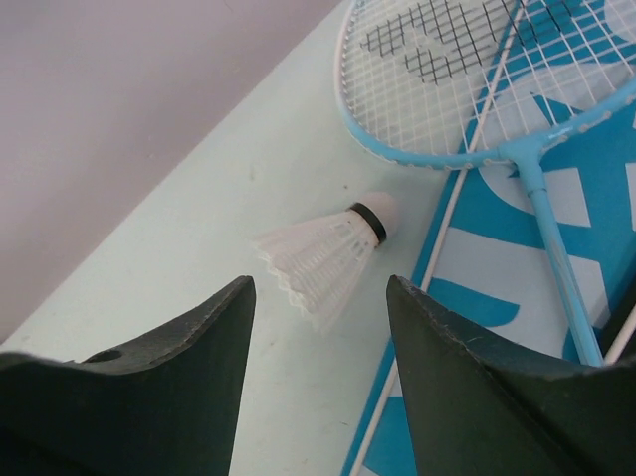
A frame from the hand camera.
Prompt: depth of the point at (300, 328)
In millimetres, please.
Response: 216mm.

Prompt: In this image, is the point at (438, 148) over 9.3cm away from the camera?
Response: Yep.

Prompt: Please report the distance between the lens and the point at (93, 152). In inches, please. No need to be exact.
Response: 13in.

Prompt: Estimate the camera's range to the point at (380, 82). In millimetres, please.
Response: 257mm.

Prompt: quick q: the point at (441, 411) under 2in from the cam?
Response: Nope.

